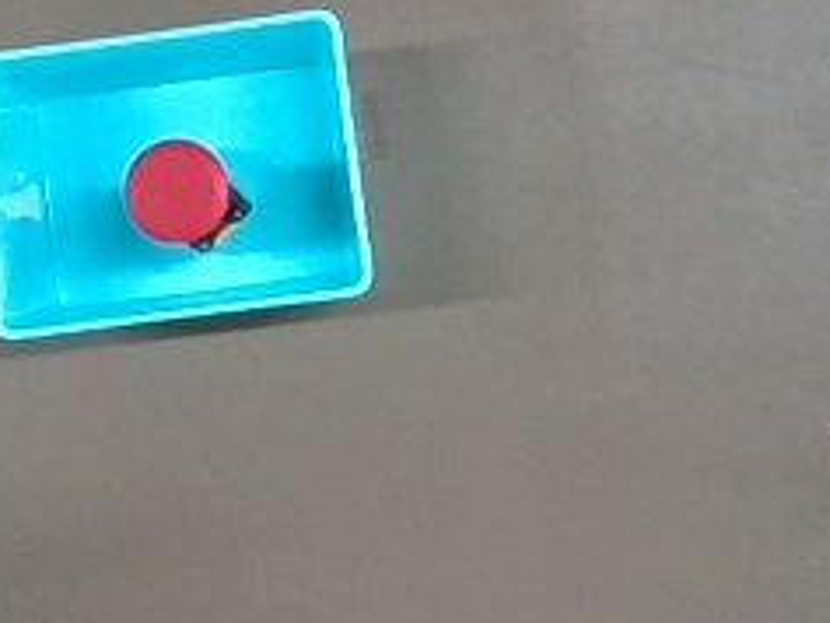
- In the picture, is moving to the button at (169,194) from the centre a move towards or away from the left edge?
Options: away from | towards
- towards
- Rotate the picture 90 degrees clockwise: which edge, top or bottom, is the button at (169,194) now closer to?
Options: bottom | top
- top
